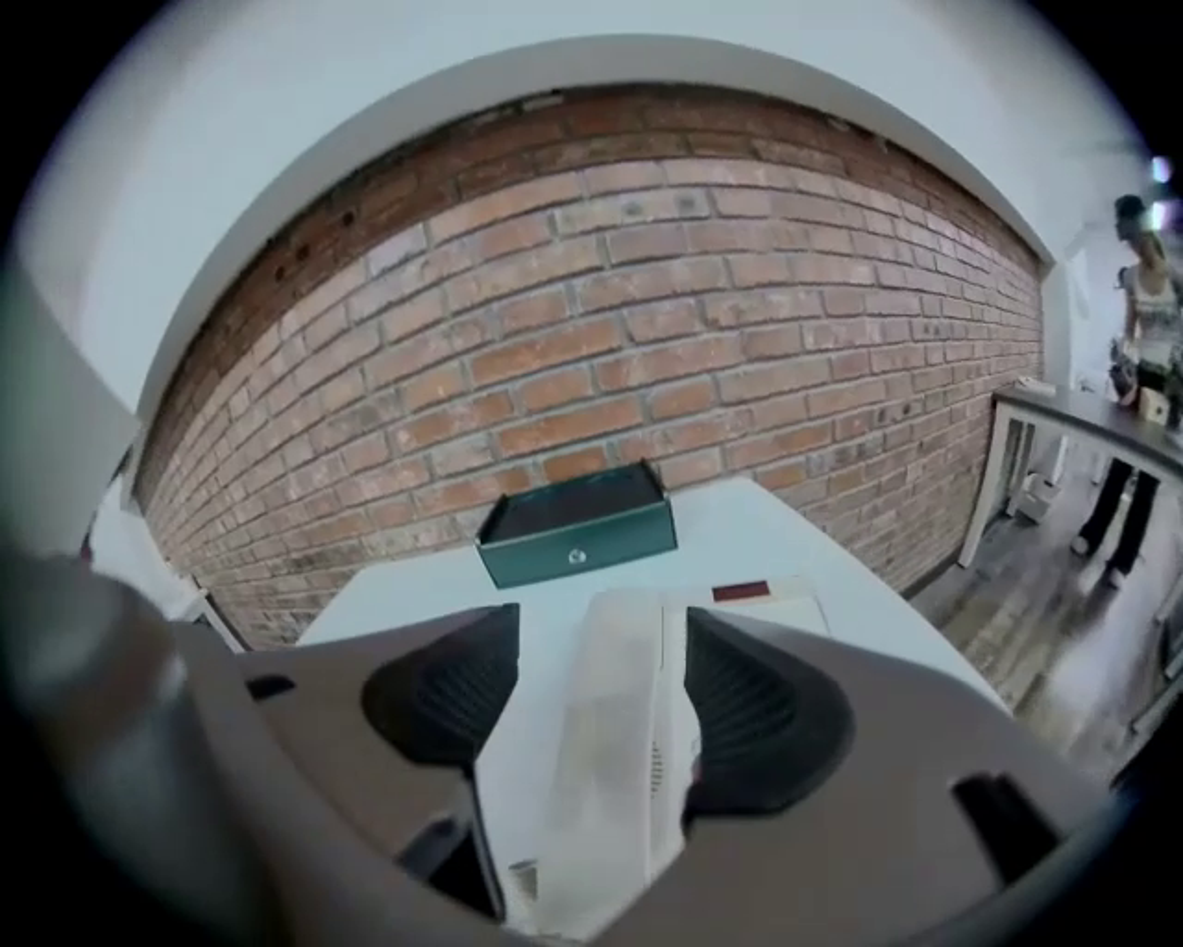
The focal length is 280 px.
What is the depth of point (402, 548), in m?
0.49
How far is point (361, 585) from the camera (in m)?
0.44
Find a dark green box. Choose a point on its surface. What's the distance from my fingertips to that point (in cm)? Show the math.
Where the fingertips would meet: at (578, 605), depth ≈ 10.7 cm
Dark green box: at (577, 524), depth ≈ 32.6 cm
Forward = object depth - fingertip depth = 32.6 - 10.7 = 21.9 cm
Right of the fingertips ≈ -1.4 cm
Down from the fingertips ≈ 0.7 cm
Straight-line distance = √(forward² + right² + down²) = √(21.9² + (-1.4)² + 0.7²) = 22.0 cm
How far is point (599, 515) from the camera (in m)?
0.33
